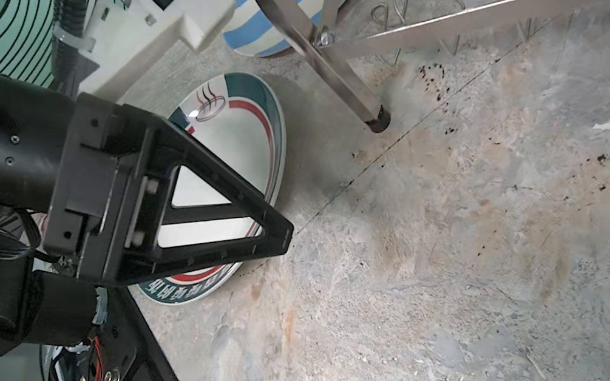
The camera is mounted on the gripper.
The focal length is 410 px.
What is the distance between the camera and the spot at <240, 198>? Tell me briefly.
The spot at <240, 198> is at a depth of 0.185 metres.
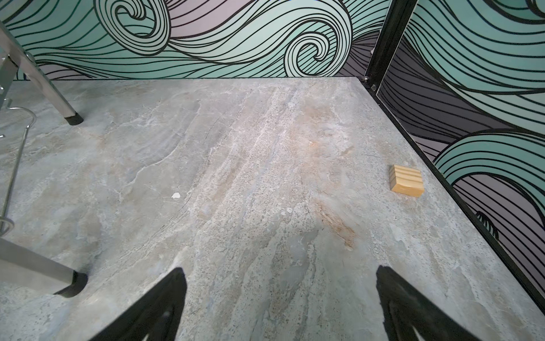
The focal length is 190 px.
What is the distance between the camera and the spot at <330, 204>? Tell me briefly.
The spot at <330, 204> is at a depth of 0.209 metres.
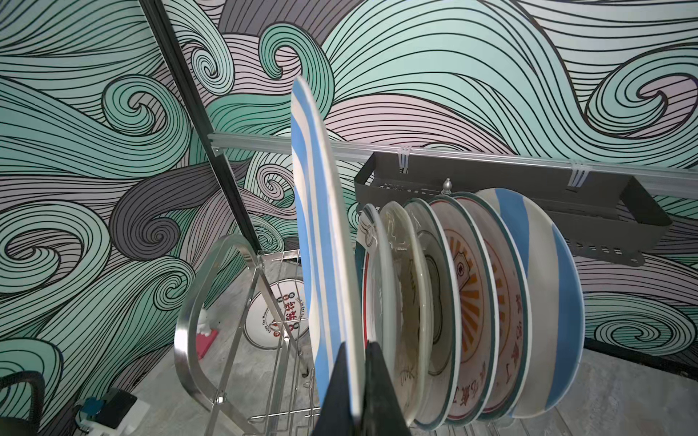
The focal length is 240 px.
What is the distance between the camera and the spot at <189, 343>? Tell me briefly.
The spot at <189, 343> is at a depth of 0.209 metres.
